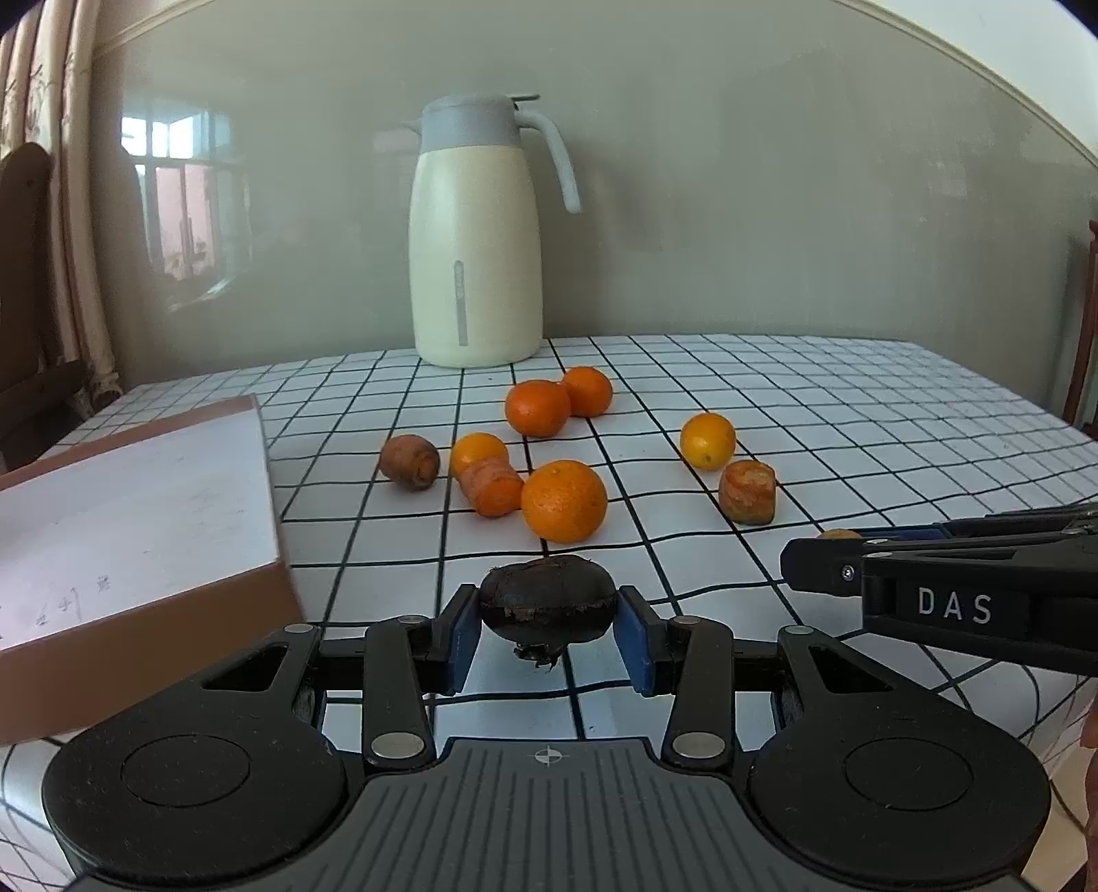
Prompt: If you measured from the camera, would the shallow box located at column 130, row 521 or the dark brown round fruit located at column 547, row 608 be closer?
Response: dark brown round fruit

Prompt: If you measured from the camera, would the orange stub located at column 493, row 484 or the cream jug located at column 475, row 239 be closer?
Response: orange stub

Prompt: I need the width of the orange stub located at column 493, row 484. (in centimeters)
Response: 2.7

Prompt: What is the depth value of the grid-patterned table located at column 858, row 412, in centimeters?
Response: 37.6

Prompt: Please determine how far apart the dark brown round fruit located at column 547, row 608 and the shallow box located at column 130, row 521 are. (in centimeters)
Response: 28.0

